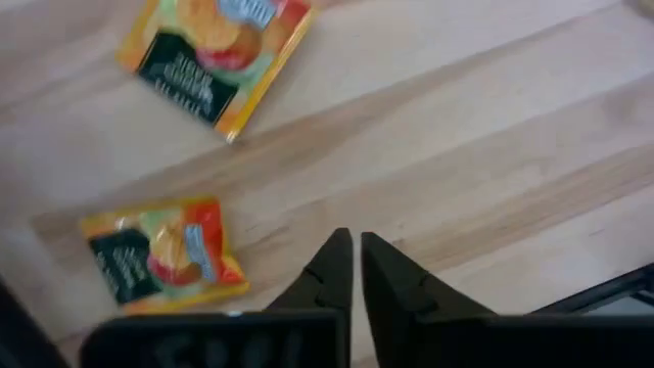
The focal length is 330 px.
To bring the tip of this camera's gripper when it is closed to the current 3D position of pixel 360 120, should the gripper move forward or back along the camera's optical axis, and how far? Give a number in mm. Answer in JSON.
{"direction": "forward", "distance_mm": 73}

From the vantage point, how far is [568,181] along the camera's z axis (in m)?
0.218

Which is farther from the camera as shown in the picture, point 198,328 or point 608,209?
point 608,209

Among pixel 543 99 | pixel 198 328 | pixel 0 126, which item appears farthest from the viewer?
pixel 543 99

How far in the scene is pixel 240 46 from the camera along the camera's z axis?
15.8cm

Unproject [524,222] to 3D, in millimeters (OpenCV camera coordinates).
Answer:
(132, 24, 222)

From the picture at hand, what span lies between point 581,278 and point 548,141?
0.386 feet

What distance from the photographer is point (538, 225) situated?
22.5 cm

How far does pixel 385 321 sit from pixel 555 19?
0.655ft

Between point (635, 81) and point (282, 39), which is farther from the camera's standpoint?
point (635, 81)

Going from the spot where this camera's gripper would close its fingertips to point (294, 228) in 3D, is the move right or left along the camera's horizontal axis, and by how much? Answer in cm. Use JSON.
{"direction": "left", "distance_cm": 3.1}

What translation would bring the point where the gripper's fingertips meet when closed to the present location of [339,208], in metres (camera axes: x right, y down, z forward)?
(-0.004, -0.007, 0.087)

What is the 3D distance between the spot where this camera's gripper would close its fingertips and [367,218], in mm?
93

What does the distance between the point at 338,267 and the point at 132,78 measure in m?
0.146

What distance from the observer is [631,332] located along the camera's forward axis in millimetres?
36

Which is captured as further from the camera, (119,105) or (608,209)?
(608,209)

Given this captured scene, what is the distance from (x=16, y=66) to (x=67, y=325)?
0.471 feet

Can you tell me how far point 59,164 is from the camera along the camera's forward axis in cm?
16.6

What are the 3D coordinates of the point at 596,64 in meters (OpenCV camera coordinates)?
(0.159, -0.073, 0.195)

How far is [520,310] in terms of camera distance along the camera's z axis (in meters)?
0.246

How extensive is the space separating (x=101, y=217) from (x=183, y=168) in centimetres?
5.1

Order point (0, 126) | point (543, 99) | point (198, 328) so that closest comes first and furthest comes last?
point (198, 328)
point (0, 126)
point (543, 99)

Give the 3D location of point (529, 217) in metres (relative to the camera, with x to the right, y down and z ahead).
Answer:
(0.135, 0.020, 0.222)

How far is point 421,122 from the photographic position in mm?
189

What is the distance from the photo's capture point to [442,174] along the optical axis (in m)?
0.201

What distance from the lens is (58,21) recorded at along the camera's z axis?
147mm

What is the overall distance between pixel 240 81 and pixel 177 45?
0.032 metres
